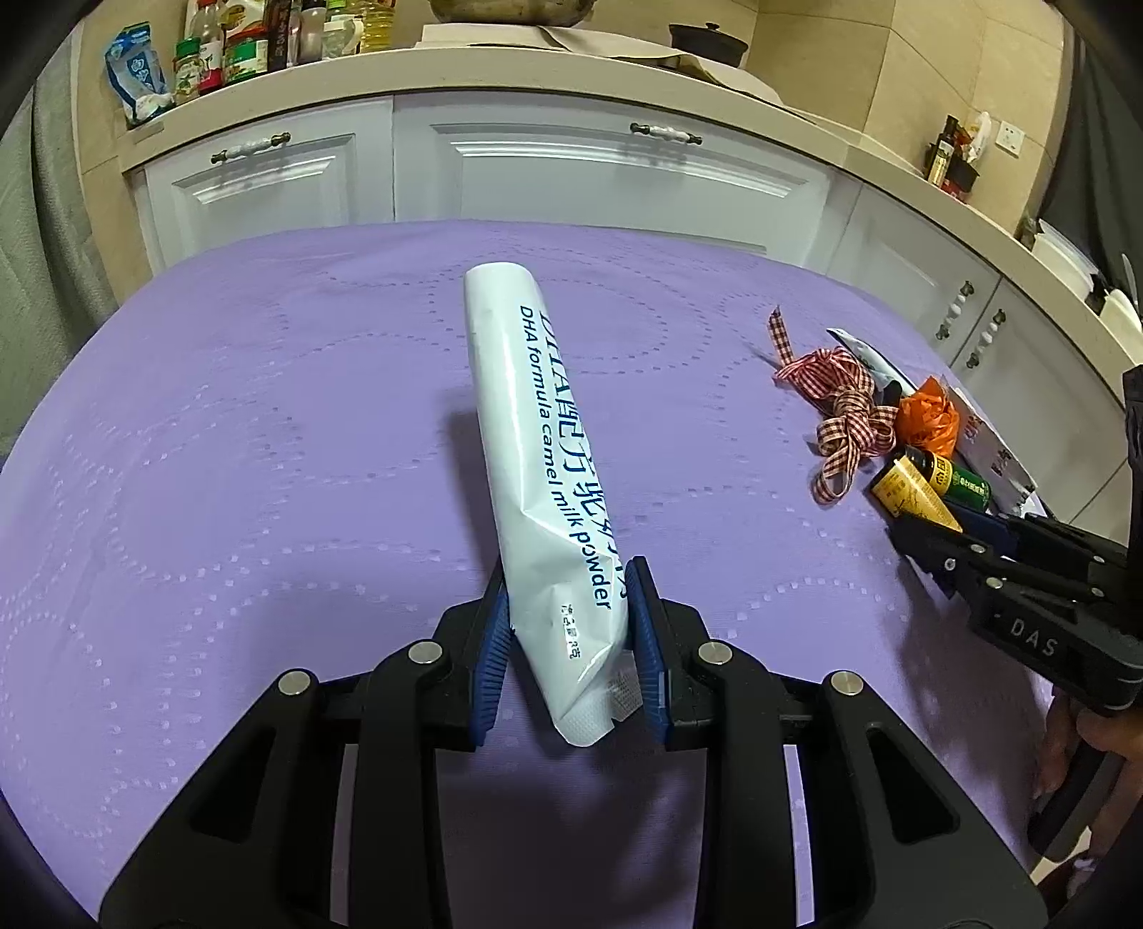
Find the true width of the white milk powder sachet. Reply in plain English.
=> The physical width of the white milk powder sachet comes out to 28 millimeters.
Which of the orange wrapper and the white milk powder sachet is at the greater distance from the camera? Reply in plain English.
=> Looking at the orange wrapper and the white milk powder sachet, the one further back is the orange wrapper.
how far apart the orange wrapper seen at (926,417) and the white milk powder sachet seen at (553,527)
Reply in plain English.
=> The direct distance between the orange wrapper seen at (926,417) and the white milk powder sachet seen at (553,527) works out to 204 millimeters.
